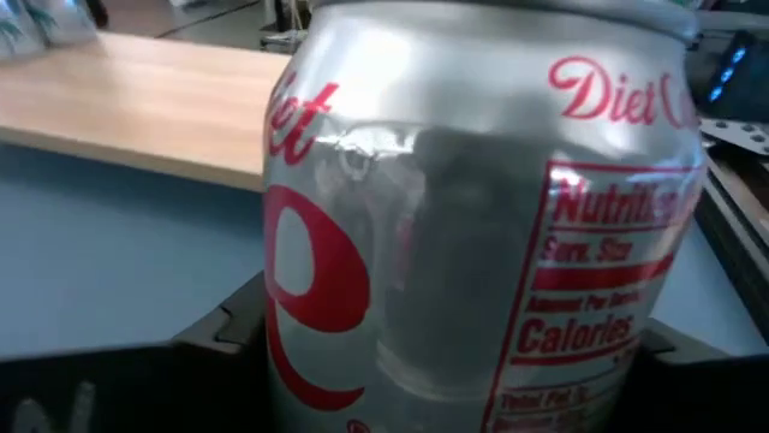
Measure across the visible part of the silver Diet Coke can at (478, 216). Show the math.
True size: about 6.3 cm
Edge pixels: (264, 216), (690, 216)
Apparent size = 690 - 264 = 426 px
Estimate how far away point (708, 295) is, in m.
0.207
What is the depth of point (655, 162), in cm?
5.0
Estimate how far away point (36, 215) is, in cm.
24.1
